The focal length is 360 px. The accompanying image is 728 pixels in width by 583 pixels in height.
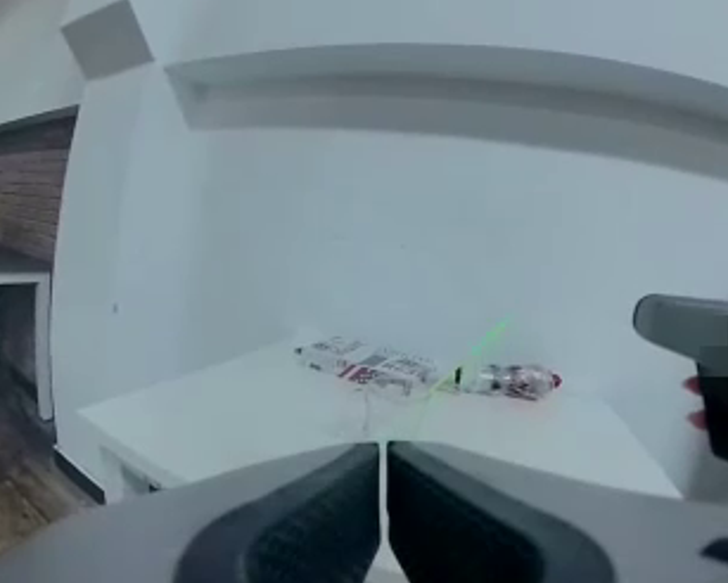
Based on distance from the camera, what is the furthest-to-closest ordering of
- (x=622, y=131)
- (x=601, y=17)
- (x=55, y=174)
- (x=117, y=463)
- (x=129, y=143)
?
1. (x=55, y=174)
2. (x=129, y=143)
3. (x=622, y=131)
4. (x=601, y=17)
5. (x=117, y=463)

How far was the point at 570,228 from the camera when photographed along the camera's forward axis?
0.737 m

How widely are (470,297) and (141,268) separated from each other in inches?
37.28

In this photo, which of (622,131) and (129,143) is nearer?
(622,131)

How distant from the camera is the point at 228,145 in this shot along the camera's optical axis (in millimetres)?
1001

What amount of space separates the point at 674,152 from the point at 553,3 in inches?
17.64

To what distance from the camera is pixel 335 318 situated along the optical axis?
925 millimetres

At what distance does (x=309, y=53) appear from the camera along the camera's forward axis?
765mm

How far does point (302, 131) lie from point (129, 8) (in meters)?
0.632

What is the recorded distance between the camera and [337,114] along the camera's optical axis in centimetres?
88.8

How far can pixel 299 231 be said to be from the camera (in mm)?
942

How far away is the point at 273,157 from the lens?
3.133ft

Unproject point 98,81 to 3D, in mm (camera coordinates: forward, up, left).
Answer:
(952, 704, 927)

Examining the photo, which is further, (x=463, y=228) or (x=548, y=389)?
(x=463, y=228)

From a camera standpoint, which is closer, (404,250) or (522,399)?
(522,399)

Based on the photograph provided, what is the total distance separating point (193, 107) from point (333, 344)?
895 millimetres

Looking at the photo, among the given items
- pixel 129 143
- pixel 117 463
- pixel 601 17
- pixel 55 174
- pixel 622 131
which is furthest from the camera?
pixel 55 174

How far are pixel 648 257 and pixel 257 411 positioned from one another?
0.869 meters

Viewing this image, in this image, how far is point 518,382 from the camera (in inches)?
28.36

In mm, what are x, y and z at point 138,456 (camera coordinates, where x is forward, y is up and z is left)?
(369, -198, 264)

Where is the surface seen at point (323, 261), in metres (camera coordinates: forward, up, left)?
(0.926, 0.077, 0.105)

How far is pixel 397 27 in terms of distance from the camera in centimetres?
66.6

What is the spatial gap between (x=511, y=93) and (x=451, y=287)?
500 millimetres
